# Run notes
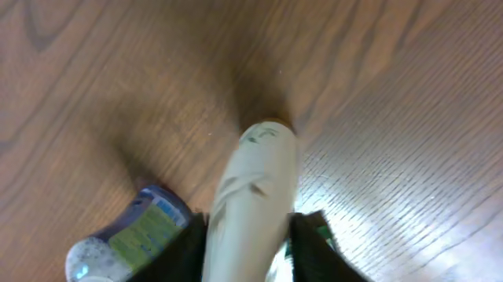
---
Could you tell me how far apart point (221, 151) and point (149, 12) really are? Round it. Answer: 14 cm
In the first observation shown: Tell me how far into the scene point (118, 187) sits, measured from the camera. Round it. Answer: 27 cm
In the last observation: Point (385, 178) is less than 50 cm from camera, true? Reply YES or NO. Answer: YES
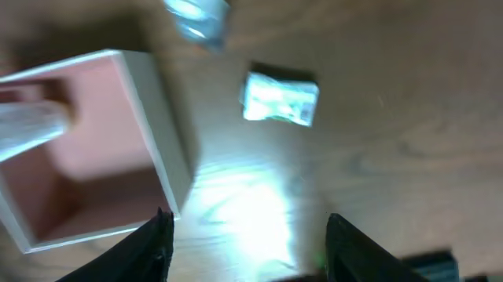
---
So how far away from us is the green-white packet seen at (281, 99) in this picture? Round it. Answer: 31 cm
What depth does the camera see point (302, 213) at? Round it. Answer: 39 cm
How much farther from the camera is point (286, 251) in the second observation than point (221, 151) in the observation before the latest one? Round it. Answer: 17 cm
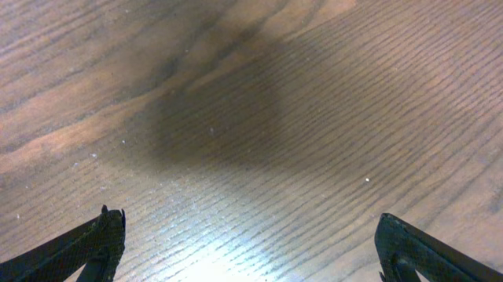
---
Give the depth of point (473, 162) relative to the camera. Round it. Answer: 18 cm
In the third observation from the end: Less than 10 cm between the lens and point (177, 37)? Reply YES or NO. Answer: NO
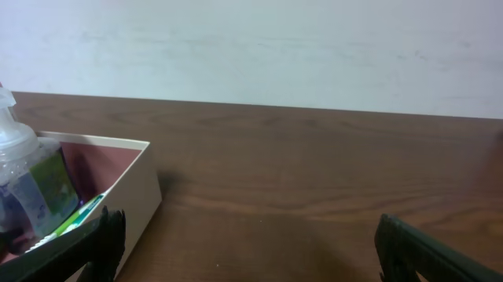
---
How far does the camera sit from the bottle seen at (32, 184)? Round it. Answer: 24 cm
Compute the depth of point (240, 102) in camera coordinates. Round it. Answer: 62 cm
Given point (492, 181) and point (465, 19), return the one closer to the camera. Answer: Point (492, 181)
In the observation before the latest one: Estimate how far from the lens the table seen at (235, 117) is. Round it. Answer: 18 cm
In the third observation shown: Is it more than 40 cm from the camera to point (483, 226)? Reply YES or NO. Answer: NO
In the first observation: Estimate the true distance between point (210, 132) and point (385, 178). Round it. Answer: 16 cm
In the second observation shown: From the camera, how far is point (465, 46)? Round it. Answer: 32 cm
